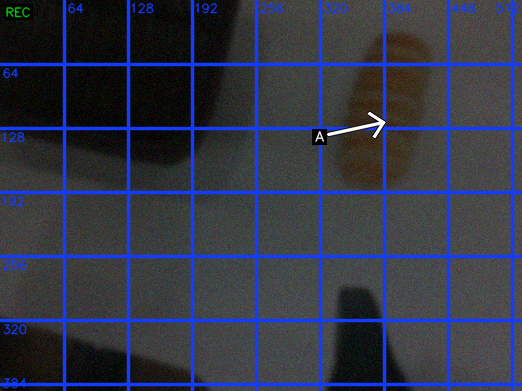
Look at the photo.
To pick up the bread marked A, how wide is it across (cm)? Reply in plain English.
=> The width of the bread marked A is 6.4 cm.
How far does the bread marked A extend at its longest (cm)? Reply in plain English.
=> The estimated length of the bread marked A is 14.3 cm.
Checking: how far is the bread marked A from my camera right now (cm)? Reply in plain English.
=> The camera sees the bread marked A at a depth of 42.1 cm.
